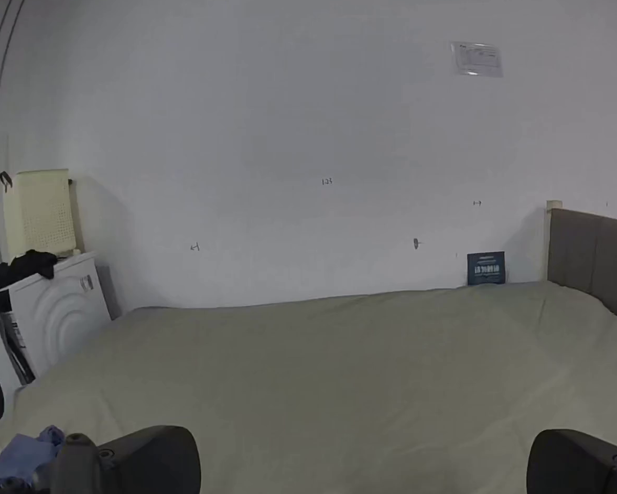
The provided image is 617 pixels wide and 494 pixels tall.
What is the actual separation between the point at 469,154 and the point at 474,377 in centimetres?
90.3

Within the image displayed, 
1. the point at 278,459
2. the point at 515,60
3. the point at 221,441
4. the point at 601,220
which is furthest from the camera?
the point at 515,60

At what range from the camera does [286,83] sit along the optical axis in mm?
1149

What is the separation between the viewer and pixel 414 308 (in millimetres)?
947

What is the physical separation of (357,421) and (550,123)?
4.555 ft

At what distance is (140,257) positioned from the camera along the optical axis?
142.4 centimetres

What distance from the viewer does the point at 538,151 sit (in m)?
0.98

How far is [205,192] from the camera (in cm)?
129.4

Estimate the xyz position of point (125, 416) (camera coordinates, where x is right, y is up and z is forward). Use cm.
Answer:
(-46.2, -37.4, 55.7)

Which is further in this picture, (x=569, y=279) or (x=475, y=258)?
(x=475, y=258)

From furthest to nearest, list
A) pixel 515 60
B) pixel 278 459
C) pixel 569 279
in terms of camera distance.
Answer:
pixel 515 60 > pixel 569 279 > pixel 278 459

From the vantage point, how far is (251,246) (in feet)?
4.24

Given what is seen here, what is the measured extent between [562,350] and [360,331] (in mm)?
568

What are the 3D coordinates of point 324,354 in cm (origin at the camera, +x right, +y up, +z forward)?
(3.6, -28.0, 74.5)

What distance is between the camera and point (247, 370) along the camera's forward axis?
2.352 ft

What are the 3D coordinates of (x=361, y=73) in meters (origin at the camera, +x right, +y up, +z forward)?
(0.182, 0.716, 1.086)

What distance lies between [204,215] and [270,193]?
326 mm

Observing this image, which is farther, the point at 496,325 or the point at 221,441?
the point at 496,325

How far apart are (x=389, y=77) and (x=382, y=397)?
3.759 ft

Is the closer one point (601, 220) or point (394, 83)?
point (601, 220)

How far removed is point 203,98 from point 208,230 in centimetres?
60.2

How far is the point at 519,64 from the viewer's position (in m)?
0.93

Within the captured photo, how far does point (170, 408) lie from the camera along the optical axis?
584 millimetres
